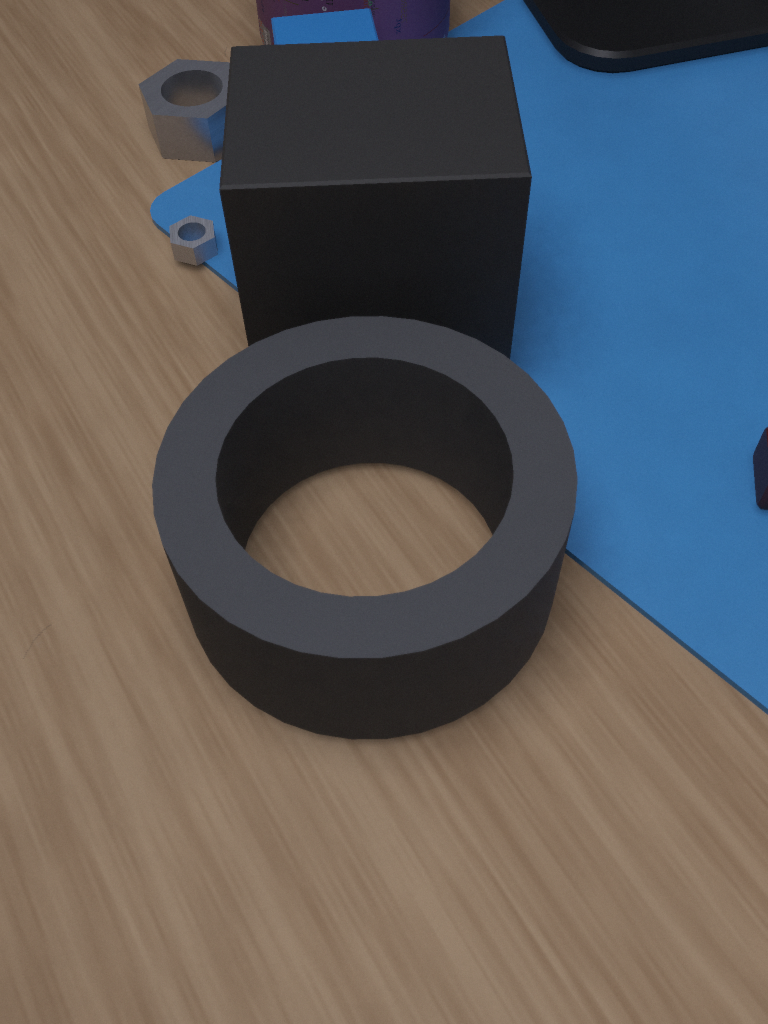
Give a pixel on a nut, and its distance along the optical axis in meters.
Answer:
[187,123], 0.397 meters

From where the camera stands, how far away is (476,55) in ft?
0.963

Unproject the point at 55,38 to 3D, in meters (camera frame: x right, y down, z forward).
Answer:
(-0.151, -0.218, 0.465)

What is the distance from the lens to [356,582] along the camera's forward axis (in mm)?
297

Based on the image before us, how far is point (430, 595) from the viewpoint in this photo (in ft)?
0.775

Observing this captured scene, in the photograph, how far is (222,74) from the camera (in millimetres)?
410

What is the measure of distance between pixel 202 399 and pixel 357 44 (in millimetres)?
118

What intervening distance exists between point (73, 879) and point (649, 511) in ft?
0.625

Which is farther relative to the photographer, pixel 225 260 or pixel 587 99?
pixel 587 99

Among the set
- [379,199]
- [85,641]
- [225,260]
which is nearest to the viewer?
[379,199]

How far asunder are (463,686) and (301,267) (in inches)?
4.92

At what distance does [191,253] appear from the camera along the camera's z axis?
36.8cm

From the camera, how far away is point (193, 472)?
258 millimetres

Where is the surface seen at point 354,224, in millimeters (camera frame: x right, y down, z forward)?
(-8, -78, 274)

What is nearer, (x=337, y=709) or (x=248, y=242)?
(x=337, y=709)

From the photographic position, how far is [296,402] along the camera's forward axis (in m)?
0.286

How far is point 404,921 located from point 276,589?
0.086 meters

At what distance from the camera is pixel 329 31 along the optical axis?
0.388 m
